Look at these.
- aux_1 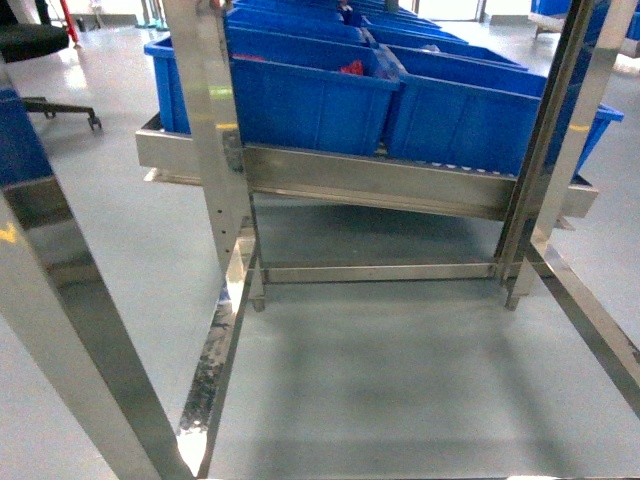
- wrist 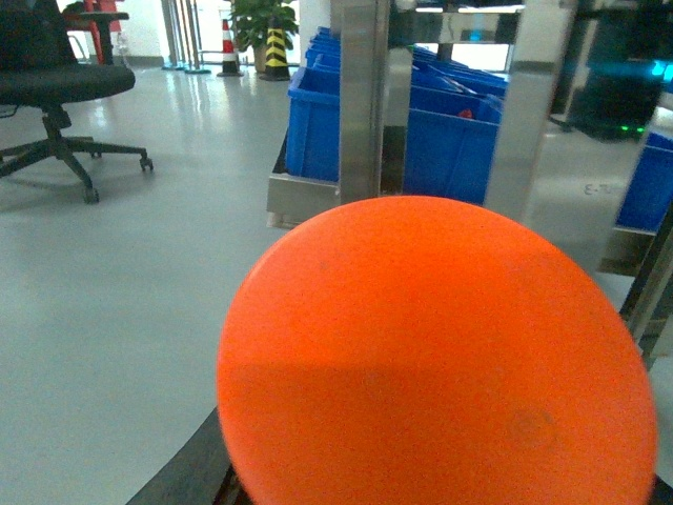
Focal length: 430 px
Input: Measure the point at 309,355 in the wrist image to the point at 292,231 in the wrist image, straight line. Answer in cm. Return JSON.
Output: {"estimate_cm": 2.5}
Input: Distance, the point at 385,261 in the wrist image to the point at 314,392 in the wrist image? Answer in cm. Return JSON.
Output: {"estimate_cm": 2.4}
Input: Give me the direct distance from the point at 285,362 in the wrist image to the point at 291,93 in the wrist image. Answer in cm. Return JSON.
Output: {"estimate_cm": 75.9}
